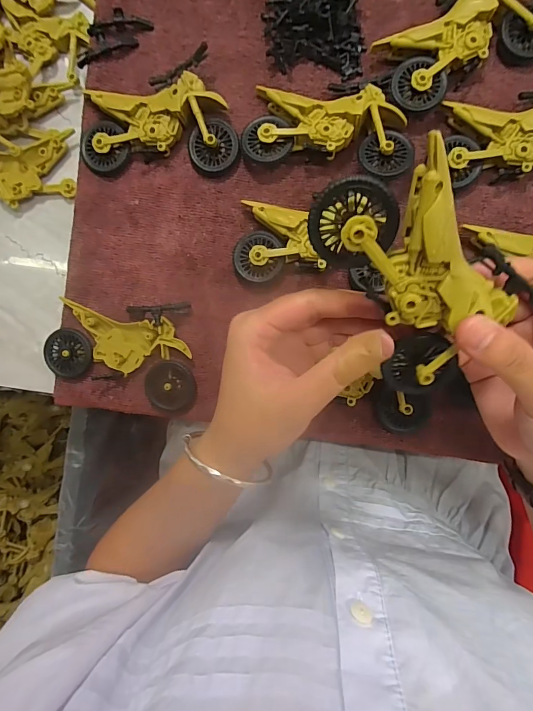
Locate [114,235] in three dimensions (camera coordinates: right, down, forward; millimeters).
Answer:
(-118, -93, 296)

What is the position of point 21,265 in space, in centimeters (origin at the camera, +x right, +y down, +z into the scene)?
(-19.5, -7.1, 30.4)

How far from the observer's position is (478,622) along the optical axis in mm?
191

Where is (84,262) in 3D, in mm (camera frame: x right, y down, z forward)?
(-139, -71, 292)

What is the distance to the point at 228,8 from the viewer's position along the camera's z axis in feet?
0.923

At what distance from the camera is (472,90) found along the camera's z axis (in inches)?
10.71

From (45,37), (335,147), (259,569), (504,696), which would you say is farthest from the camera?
(45,37)

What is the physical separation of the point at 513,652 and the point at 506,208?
0.873 feet

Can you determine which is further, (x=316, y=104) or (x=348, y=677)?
(x=316, y=104)

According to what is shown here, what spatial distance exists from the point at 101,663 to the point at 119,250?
0.257m

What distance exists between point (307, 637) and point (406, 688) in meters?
0.046

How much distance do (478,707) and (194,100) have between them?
1.213 feet

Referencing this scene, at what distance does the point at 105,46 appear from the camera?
0.938 ft

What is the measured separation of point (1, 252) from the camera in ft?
1.010

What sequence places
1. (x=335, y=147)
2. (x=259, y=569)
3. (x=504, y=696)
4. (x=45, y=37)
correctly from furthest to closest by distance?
(x=45, y=37)
(x=335, y=147)
(x=259, y=569)
(x=504, y=696)

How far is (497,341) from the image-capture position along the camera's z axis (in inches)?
6.46

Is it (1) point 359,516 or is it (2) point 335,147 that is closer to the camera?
(2) point 335,147

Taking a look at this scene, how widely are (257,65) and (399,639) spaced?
370 millimetres

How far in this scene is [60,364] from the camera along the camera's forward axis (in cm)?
29.7

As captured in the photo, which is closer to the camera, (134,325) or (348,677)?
(348,677)

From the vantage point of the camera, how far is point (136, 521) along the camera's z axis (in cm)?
27.4

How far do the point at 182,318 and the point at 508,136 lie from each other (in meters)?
0.259

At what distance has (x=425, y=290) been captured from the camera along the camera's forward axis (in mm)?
168
